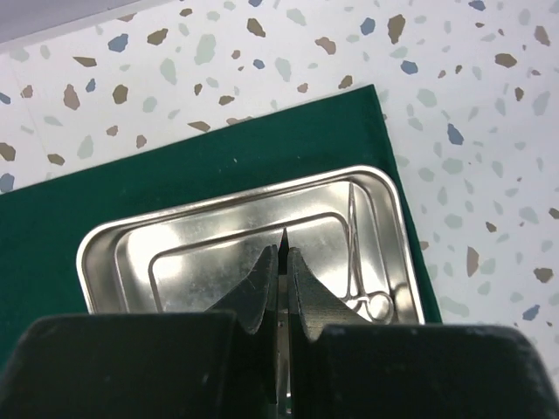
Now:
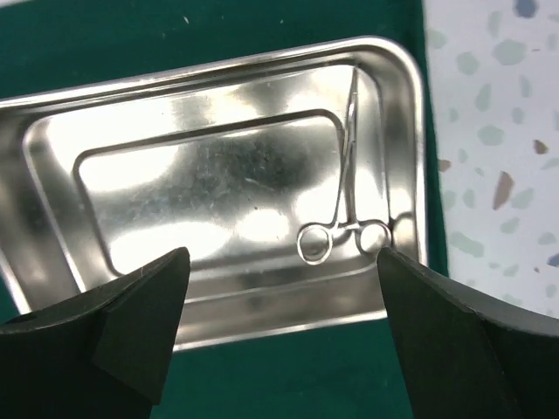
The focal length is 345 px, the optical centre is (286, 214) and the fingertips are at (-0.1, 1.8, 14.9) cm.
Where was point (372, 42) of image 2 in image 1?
[360, 168]
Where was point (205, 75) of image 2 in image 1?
[245, 196]
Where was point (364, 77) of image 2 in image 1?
[357, 188]
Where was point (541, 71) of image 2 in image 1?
[476, 176]
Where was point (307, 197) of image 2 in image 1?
[325, 277]
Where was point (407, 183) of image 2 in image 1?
[399, 261]
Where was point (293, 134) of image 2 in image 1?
[312, 231]
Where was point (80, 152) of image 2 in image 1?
[155, 254]
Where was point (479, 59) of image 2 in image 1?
[433, 171]
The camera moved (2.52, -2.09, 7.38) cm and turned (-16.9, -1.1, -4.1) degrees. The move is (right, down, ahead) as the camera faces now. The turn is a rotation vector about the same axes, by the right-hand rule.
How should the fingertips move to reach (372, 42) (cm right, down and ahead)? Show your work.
Match in image 1: (360, 168)
Lens distortion: small
With the camera's turn undone = (360, 168) rotated by (16.9, 1.1, 4.1) degrees = (381, 63)
Parallax in y = 63 - 42 = 21 px
Pixels from centre = 63 - 214 = -151 px
Depth = (focal length * move down - pixels from centre * move ahead) / parallax = (345 * (-2.09) - (-151) * 7.38) / 21 = (-721.05 - (-1114.38)) / 21 = 393.33 / 21 = 18.7 cm
Right of the camera ~ 4.8 cm
Down from the camera ~ -9.5 cm
From the fingertips = (right, down, depth) - fingertips = (4.8, -9.5, 18.7) - (-0.1, 1.8, 14.9) = (4.9, -11.3, 3.8) cm
Is that point where the fingertips would close? no
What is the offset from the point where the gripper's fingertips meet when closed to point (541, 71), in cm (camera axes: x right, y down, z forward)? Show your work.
Match in image 1: (476, 176)
Lens distortion: small
With the camera's turn undone = (476, 176) rotated by (16.9, 1.1, 4.1) degrees = (506, 81)
Parallax in x = 506 - 541 = -35 px
Pixels from centre = 506 - 286 = 220 px
Depth = (focal length * move right - pixels from centre * move ahead) / parallax = (345 * 2.52 - 220 * 7.38) / (-35) = (869.4 - 1623.6) / (-35) = -754.2 / (-35) = 21.5 cm
Right of the camera ~ 16.1 cm
Down from the camera ~ -9.1 cm
From the fingertips = (right, down, depth) - fingertips = (16.1, -9.1, 21.5) - (-0.1, 1.8, 14.9) = (16.2, -10.9, 6.6) cm
Is that point where the fingertips would close? no
